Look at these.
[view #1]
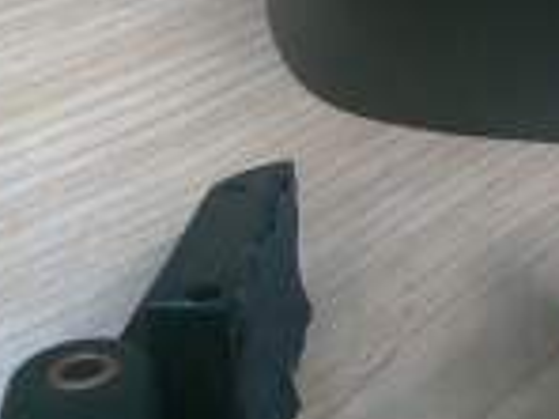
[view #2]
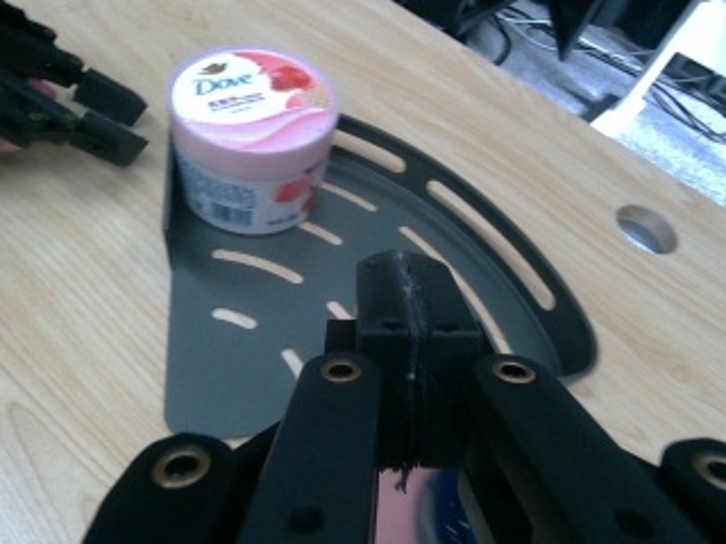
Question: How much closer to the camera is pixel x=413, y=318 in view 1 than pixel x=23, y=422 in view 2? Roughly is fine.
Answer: 11 cm

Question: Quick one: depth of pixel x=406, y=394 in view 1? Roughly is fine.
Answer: 10 cm

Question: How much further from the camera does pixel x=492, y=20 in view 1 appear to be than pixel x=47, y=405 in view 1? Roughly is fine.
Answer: 4 cm

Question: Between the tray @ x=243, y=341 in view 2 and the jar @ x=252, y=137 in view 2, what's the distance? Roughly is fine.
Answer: 11 cm

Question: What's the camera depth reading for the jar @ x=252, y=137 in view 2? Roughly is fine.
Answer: 26 cm

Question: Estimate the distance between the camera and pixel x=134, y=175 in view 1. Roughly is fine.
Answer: 12 cm

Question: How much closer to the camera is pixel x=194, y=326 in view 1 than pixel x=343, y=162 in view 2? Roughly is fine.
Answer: 29 cm

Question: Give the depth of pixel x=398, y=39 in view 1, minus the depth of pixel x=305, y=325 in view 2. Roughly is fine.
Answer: -17 cm

